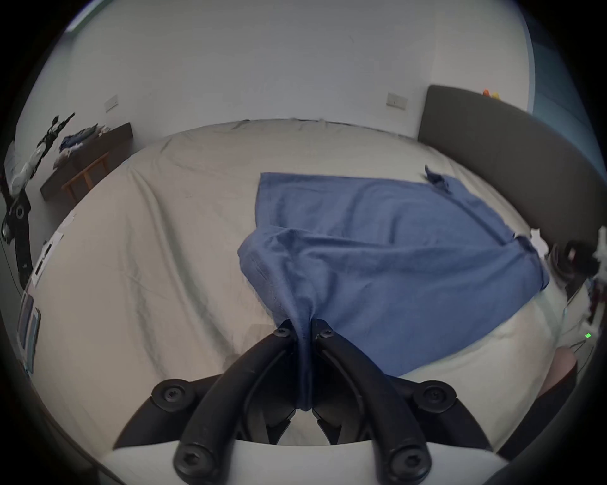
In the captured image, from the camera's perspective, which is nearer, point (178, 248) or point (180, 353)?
point (180, 353)

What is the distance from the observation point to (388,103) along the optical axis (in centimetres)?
94.0

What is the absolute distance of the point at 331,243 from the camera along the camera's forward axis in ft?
0.673

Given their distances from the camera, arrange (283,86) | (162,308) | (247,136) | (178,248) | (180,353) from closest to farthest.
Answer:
(180,353), (162,308), (178,248), (247,136), (283,86)

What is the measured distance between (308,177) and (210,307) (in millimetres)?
288

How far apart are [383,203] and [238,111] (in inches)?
45.53

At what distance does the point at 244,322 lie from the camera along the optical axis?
159 millimetres

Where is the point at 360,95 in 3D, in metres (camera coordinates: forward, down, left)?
(0.909, -1.002, -0.381)

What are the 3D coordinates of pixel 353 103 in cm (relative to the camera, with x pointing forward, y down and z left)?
(95.1, -95.5, -34.0)

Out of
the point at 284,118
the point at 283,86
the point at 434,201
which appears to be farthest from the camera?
the point at 284,118

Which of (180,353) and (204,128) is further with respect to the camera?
(204,128)

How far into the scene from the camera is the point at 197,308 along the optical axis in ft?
0.526

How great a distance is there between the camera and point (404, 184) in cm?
36.9

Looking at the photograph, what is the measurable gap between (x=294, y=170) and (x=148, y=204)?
1.137 feet

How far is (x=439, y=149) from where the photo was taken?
90.3 centimetres

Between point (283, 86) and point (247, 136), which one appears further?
point (283, 86)

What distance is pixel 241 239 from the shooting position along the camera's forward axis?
9.24 inches

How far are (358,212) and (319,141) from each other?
46.7 cm

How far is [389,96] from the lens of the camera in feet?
2.957

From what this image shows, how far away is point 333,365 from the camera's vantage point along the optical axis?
0.218 feet

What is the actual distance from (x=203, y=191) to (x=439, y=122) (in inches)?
56.84

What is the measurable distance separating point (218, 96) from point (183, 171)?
2.879 ft

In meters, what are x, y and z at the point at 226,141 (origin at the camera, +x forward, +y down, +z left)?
(0.603, -0.407, 0.308)
